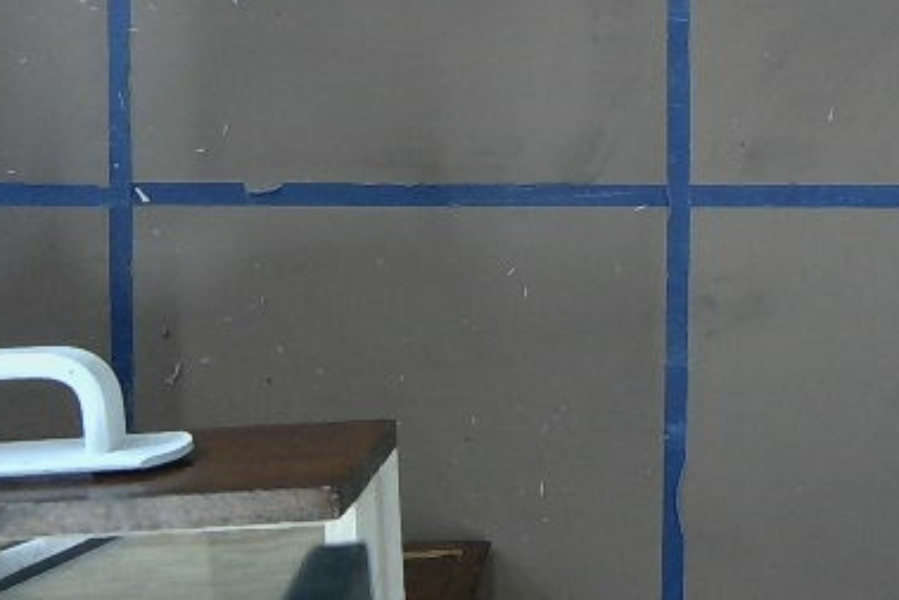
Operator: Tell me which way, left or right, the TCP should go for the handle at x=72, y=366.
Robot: Left, judging by the image.
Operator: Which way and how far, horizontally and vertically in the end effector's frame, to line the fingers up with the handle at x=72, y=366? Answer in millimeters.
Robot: You'd move 194 millimeters left and 29 millimeters down.
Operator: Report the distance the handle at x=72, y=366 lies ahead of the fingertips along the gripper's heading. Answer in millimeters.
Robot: Roughly 199 millimeters.
